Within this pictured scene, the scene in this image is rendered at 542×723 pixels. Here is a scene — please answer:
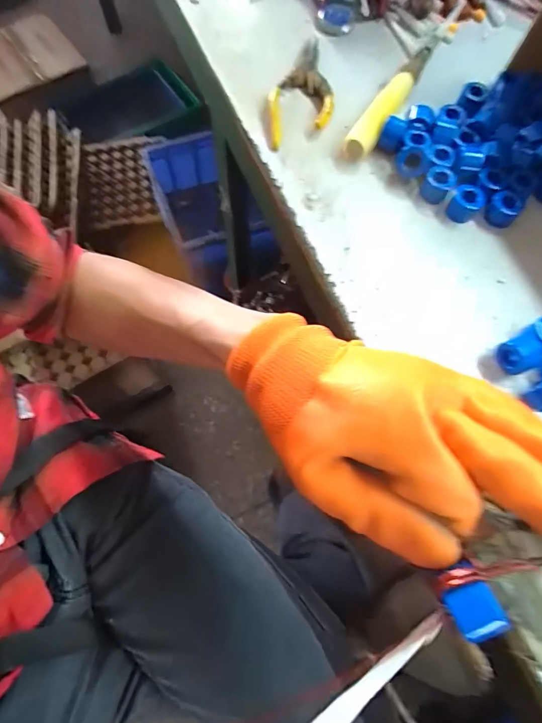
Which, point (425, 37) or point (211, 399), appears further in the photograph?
point (211, 399)

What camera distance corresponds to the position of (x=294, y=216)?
32.9 cm

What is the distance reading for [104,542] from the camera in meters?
0.35

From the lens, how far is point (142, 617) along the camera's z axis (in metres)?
0.34

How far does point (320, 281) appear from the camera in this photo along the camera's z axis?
319 mm

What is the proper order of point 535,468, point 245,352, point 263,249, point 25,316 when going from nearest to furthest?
point 535,468
point 245,352
point 25,316
point 263,249

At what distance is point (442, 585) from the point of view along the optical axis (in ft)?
0.54

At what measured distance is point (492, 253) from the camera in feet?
1.09

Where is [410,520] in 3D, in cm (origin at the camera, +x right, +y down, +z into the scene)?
(6.3, 7.2, 17.2)

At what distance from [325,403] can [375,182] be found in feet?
0.84

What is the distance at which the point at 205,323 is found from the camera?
0.26 meters

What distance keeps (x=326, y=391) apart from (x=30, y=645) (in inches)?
12.77

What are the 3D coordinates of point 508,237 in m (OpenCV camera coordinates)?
(0.213, -0.112, 0.339)

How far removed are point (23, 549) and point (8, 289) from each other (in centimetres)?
23.2

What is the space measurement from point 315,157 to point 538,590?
359 mm

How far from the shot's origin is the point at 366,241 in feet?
1.07

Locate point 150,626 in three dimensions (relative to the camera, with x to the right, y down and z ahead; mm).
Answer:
(-108, 238, 339)

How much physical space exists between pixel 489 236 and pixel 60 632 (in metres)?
0.51

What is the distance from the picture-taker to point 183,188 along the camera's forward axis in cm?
106.2

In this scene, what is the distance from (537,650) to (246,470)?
823 millimetres

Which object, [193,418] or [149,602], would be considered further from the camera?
[193,418]

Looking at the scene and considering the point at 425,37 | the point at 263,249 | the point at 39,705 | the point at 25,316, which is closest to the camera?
the point at 25,316

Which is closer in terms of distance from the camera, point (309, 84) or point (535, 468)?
point (535, 468)
